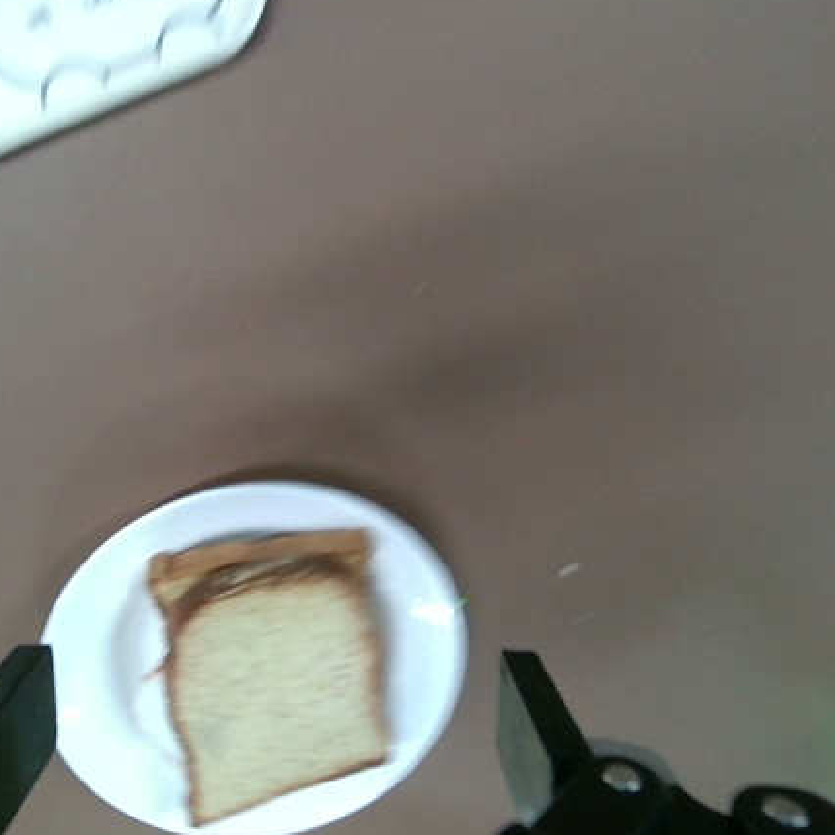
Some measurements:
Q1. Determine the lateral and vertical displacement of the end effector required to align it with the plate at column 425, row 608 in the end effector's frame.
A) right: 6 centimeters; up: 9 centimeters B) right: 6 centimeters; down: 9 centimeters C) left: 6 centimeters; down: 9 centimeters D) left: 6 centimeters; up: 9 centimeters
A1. B

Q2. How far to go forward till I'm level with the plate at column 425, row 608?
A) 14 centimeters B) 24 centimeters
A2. B

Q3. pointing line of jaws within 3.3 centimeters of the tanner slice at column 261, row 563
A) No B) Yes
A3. A

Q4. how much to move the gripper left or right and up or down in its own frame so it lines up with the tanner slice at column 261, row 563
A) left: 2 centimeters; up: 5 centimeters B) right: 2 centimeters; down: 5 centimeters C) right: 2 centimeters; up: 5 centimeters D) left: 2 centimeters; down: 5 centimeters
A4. D

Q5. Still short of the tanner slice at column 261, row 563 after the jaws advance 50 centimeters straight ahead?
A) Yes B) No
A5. B

